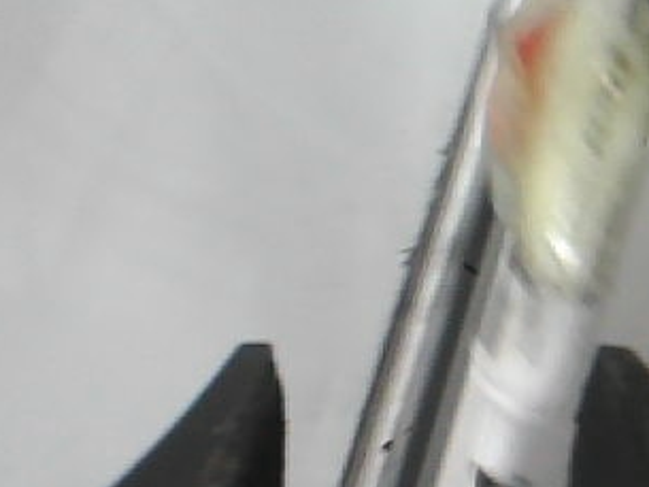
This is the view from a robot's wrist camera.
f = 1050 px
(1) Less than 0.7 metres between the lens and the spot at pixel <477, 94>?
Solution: Yep
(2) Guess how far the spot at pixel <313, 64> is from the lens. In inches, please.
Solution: 10.1 inches
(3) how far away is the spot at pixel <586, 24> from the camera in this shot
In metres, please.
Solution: 0.119 metres
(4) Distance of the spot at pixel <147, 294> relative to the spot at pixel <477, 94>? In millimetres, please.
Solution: 127 millimetres
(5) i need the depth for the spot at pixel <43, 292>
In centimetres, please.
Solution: 20.7 centimetres
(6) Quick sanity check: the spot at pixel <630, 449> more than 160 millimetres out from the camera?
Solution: Nope
